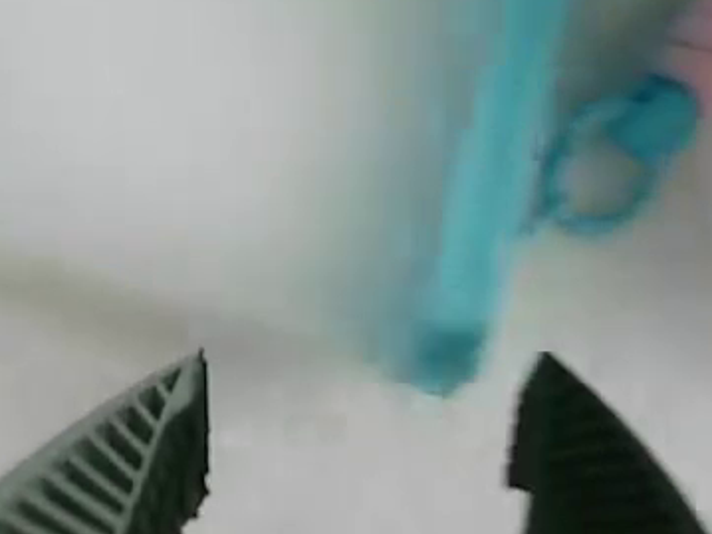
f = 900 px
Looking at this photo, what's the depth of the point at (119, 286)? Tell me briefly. Maybe 5.8 in.
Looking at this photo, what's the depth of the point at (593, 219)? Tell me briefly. Maybe 5.9 in.
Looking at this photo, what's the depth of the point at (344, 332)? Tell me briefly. Maybe 5.9 in.
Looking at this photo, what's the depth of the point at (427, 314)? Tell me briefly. Maybe 5.9 in.
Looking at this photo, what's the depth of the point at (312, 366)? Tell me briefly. Maybe 6.0 in.
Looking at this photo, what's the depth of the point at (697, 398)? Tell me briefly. Maybe 6.1 in.
